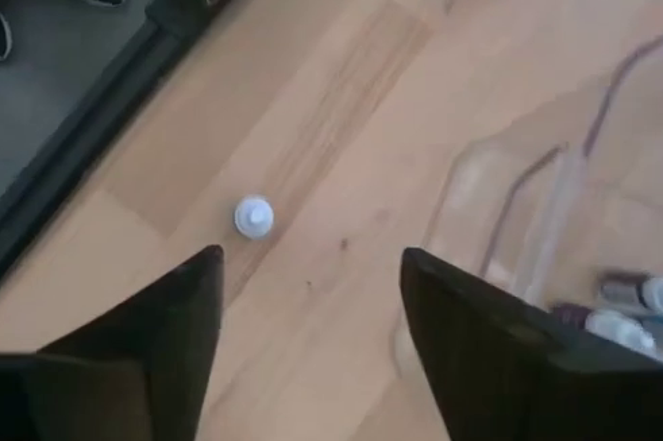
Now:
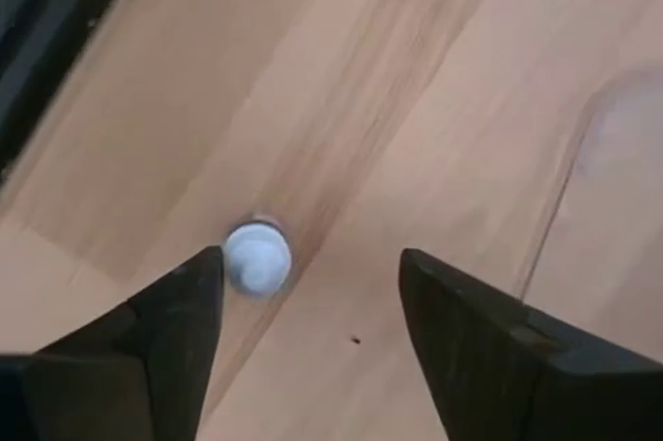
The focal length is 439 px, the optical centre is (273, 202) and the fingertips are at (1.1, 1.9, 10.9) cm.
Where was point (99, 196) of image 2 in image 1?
[155, 182]
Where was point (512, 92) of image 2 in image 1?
[409, 142]
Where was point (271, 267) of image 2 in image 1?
[263, 222]
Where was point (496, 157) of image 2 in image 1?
[398, 178]
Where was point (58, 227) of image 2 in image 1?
[129, 198]
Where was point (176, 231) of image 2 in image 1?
[202, 206]
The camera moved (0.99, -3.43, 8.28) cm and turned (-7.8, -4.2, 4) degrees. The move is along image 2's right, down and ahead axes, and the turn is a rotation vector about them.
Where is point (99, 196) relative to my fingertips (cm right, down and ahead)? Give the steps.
In image 1: (155, 182)
Lens distortion: small
With the camera's turn undone = (155, 182) rotated by (7.8, 4.2, -4) degrees = (184, 129)
Disparity in x = 184 - 99 = 85 px
Pixels from centre = 184 - 273 = -89 px
Depth = (focal length * move right - pixels from centre * move ahead) / disparity = (439 * 0.99 - (-89) * 8.28) / 85 = (434.61 - (-736.92)) / 85 = 1171.53 / 85 = 13.8 cm
Right of the camera = (x - centre x) * depth / focal length = (99 - 273) * 13.8 / 439 = -5.5 cm
Down from the camera = (y - centre y) * depth / focal length = (196 - 202) * 13.8 / 439 = -0.2 cm
From the fingertips = (right, down, depth) - fingertips = (-5.5, -0.2, 13.8) - (1.1, 1.9, 10.9) = (-6.6, -2.1, 2.9) cm
Would the fingertips close on that exact spot? no
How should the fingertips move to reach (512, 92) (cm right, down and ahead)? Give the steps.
In image 1: (409, 142)
Lens distortion: small
With the camera's turn undone = (409, 142) rotated by (7.8, 4.2, -4) degrees = (443, 66)
Disparity in x = 443 - 512 = -69 px
Pixels from centre = 443 - 273 = 170 px
Depth = (focal length * move right - pixels from centre * move ahead) / disparity = (439 * 0.99 - 170 * 8.28) / (-69) = (434.61 - 1407.6) / (-69) = -972.99 / (-69) = 14.1 cm
Right of the camera = (x - centre x) * depth / focal length = (512 - 273) * 14.1 / 439 = 7.7 cm
Down from the camera = (y - centre y) * depth / focal length = (92 - 202) * 14.1 / 439 = -3.5 cm
From the fingertips = (right, down, depth) - fingertips = (7.7, -3.5, 14.1) - (1.1, 1.9, 10.9) = (6.6, -5.4, 3.2) cm
Would the fingertips close on that exact spot? no
